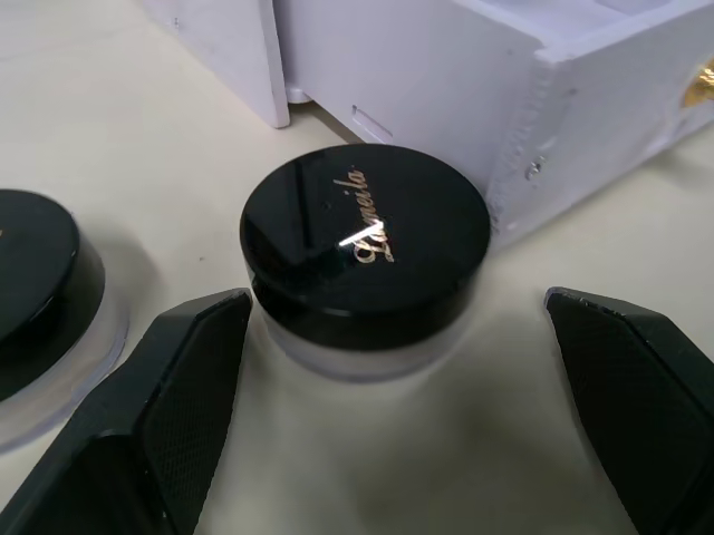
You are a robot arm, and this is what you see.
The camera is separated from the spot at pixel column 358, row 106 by 13.1 centimetres.
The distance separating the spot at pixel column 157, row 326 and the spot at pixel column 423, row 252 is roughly 5.0 centimetres.
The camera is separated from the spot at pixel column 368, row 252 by 8.6 centimetres.
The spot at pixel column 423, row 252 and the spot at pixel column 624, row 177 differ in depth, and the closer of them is the spot at pixel column 423, row 252.
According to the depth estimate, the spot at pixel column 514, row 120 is 8.2 centimetres from the camera.
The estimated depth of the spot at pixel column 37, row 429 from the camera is 9.0 centimetres.
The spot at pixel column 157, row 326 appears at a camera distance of 7.4 centimetres.
